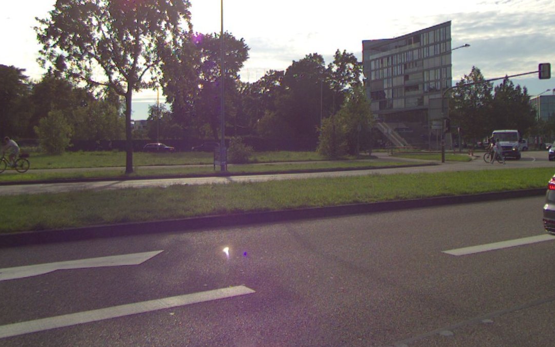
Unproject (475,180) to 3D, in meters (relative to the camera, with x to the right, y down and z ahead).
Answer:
(4.82, 0.14, 13.09)

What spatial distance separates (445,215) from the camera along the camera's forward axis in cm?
923

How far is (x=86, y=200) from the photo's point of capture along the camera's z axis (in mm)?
8446

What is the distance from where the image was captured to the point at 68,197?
344 inches

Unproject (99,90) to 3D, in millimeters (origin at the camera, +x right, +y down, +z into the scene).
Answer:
(-8803, -3892, 23901)

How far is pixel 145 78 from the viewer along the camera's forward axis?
24236 mm

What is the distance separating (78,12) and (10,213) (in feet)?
53.9

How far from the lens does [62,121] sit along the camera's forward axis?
5697cm

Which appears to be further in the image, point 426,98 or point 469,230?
point 426,98

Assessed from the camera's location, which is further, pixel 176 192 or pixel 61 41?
pixel 61 41

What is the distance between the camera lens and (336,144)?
4001cm

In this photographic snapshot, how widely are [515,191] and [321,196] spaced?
5938 millimetres

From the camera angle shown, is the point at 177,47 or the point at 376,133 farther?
the point at 376,133

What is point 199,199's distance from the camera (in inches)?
344

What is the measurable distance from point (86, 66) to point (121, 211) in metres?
17.5

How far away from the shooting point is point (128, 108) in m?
22.6

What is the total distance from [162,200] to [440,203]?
570 centimetres

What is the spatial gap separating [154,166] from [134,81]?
4.29 meters

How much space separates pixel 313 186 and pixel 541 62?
28732 millimetres

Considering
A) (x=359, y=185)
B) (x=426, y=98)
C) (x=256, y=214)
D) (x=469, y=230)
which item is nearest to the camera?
(x=469, y=230)

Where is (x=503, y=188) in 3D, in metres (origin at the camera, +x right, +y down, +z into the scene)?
(5.35, 0.31, 12.86)

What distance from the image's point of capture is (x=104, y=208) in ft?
25.0

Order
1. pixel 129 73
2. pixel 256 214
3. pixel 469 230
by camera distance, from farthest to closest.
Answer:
pixel 129 73
pixel 256 214
pixel 469 230
